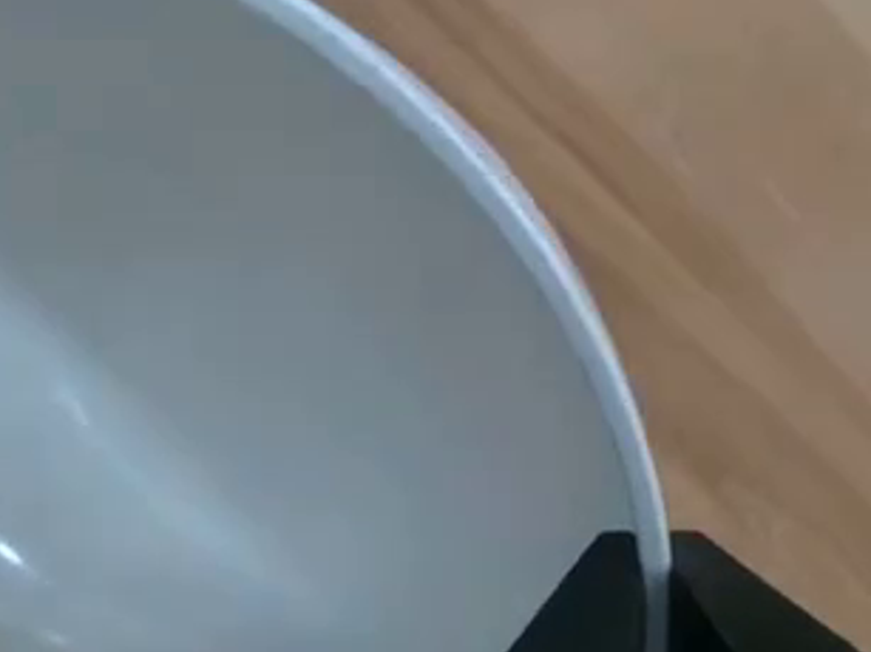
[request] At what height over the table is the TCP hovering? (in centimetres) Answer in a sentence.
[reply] The tips are 7cm up.
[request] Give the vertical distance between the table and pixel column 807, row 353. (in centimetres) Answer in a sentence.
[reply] It's 0cm up.
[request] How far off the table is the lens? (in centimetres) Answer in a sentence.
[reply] It's 16cm up.
